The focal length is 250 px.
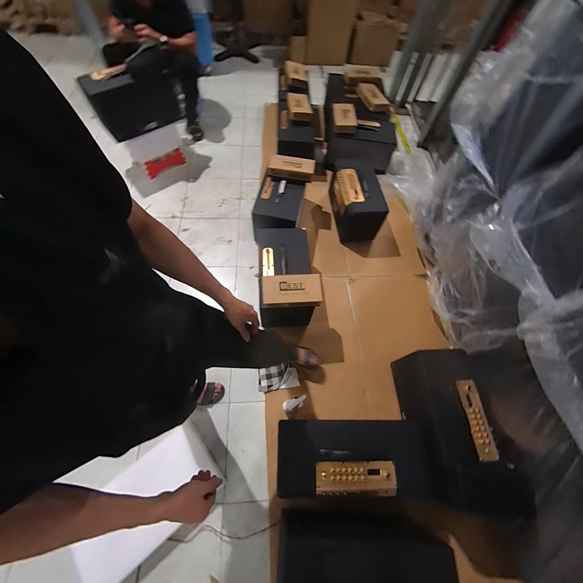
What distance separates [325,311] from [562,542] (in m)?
1.202

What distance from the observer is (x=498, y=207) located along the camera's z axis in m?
1.067

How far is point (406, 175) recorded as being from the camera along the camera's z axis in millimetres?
1977

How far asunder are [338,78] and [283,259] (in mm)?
1680

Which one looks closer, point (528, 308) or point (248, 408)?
point (528, 308)

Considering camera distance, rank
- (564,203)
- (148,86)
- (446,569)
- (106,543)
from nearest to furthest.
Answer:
(446,569) → (564,203) → (106,543) → (148,86)

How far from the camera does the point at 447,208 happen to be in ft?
4.201

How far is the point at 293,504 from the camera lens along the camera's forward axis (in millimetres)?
1088

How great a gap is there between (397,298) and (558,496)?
100.6 cm

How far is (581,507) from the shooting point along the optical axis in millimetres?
818

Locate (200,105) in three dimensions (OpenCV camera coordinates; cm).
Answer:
(-74.5, -151.6, 207.5)

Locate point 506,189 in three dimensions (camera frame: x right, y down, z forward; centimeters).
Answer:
(85.7, -40.7, 101.3)

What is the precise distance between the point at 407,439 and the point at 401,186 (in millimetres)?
1536

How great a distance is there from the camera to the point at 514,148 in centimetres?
101.4

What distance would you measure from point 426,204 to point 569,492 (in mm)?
1379

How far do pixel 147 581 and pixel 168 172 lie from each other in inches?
83.77

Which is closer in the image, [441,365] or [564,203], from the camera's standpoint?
[564,203]

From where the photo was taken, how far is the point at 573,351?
727 mm

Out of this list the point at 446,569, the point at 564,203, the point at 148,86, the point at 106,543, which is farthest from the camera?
the point at 148,86

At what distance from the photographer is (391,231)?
168.7 cm

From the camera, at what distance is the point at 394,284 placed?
5.206 feet

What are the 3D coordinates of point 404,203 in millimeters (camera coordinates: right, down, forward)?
(801, -625, 1804)
